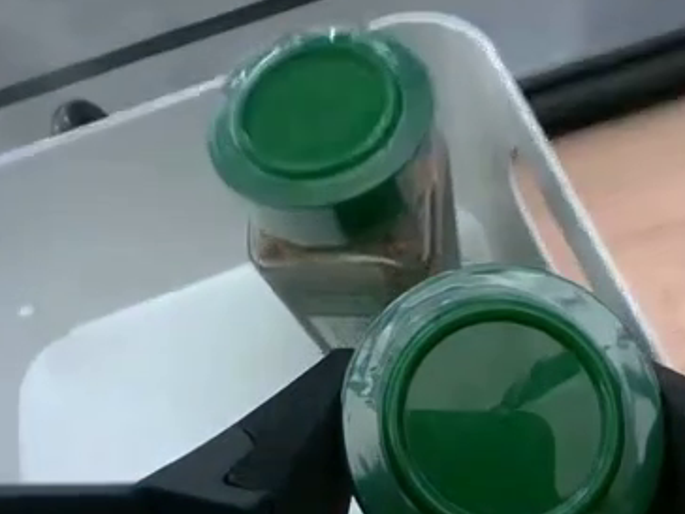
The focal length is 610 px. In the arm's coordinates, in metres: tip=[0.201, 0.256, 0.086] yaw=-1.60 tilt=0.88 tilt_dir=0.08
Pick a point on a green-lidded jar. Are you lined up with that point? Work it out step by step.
Green-lidded jar: pixel (503, 424)
Where the gripper would land, going straight down: (471, 381)
Error right in the image ≈ 0.004 m
Error up in the image ≈ -0.014 m
Image right, in the arm's axes = (cos(yaw), sin(yaw)) = (cos(-1.60), sin(-1.60)) = (-0.029, -1.000)
Image up, in the arm's axes = (-sin(yaw), cos(yaw)) = (1.000, -0.029)
Move = error right * image right + error up * image up = 0.004 * (-0.029, -1.000) + (-0.014) * (1.000, -0.029) = (-0.014, -0.004) m
New position = tip + move = (0.201, 0.256) + (-0.014, -0.004) = (0.187, 0.252) m
Length of the move = sqrt((-0.014)^2 + (-0.004)^2) = 0.015 m
Lined up (within 0.02 m)? 0.015 < 0.02, so yes
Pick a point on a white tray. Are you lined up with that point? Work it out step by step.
White tray: pixel (93, 270)
Where the gripper would land, going straight down: (471, 381)
Error right in the image ≈ -0.130 m
Error up in the image ≈ 0.067 m
Image right, in the arm's axes = (cos(yaw), sin(yaw)) = (cos(-1.60), sin(-1.60)) = (-0.029, -1.000)
Image up, in the arm's axes = (-sin(yaw), cos(yaw)) = (1.000, -0.029)
Move = error right * image right + error up * image up = -0.130 * (-0.029, -1.000) + 0.067 * (1.000, -0.029) = (0.071, 0.128) m
New position = tip + move = (0.201, 0.256) + (0.071, 0.128) = (0.272, 0.384) m
Length of the move = sqrt(0.071^2 + 0.128^2) = 0.146 m
Lined up (within 0.02 m)? 0.146 >= 0.02, so no
